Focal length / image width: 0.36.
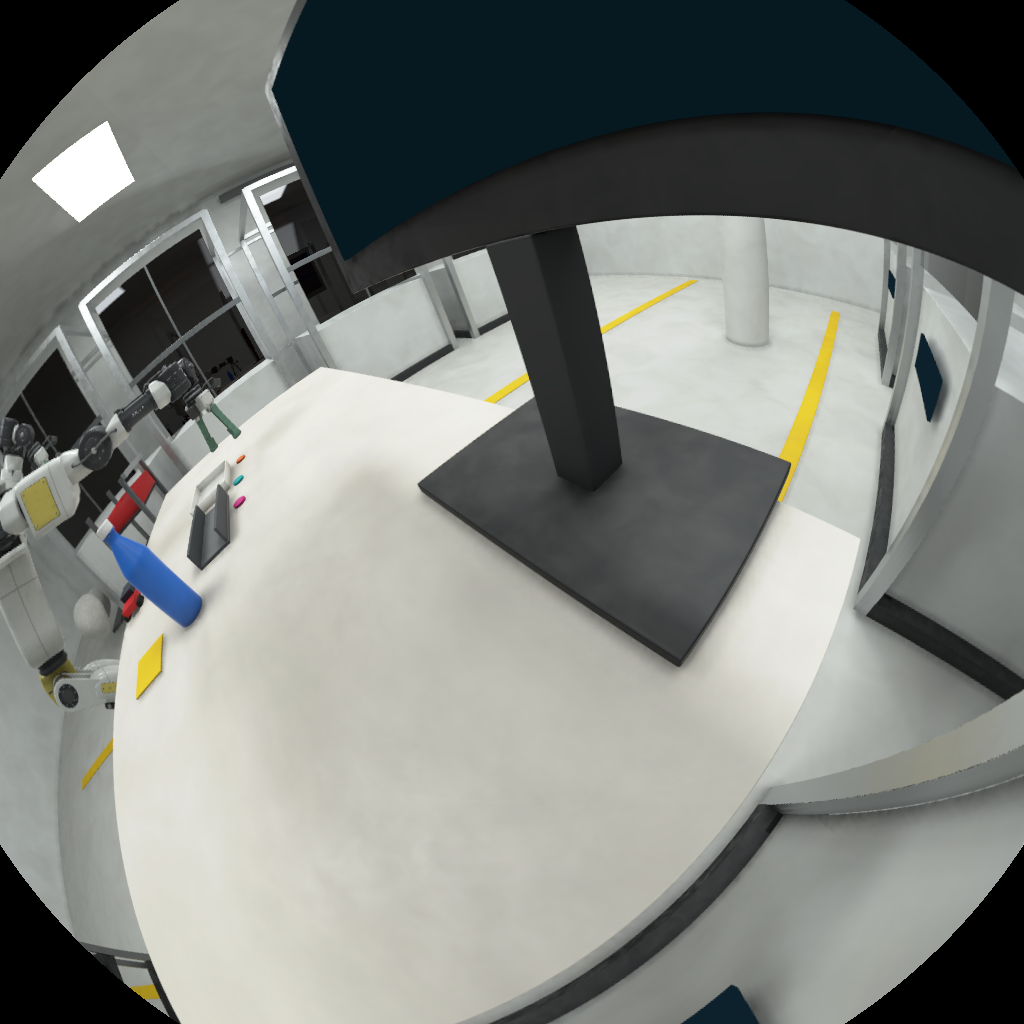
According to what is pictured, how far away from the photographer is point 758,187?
84mm

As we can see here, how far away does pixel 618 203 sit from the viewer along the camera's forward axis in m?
0.14

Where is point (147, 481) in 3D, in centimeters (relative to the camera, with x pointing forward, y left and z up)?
(176.3, 269.8, 22.6)

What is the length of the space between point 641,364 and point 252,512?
2.46 metres

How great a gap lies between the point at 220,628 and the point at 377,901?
0.42 metres

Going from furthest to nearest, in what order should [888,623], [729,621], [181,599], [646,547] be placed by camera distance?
1. [888,623]
2. [181,599]
3. [646,547]
4. [729,621]

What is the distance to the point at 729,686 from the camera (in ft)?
0.66

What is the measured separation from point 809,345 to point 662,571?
3093 mm

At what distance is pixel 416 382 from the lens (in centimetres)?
334.4

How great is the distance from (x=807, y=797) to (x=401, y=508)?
0.89 meters

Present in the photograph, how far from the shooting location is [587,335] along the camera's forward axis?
0.853ft

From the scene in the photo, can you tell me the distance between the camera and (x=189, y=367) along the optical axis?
2.241 ft

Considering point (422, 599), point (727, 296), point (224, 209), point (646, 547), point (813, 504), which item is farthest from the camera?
point (224, 209)

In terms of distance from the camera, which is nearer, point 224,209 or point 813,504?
point 813,504

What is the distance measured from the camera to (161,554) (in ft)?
2.23

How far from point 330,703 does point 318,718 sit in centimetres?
2.0

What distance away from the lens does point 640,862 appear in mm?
139

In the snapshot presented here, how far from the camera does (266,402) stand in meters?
2.72

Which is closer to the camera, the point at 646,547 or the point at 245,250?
the point at 646,547

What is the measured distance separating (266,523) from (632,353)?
8.681 feet

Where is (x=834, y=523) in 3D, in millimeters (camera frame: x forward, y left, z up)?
(1062, -1275, -45)

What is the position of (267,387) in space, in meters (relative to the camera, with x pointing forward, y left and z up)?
(2.676, 2.201, 1.121)

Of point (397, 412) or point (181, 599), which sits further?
point (397, 412)
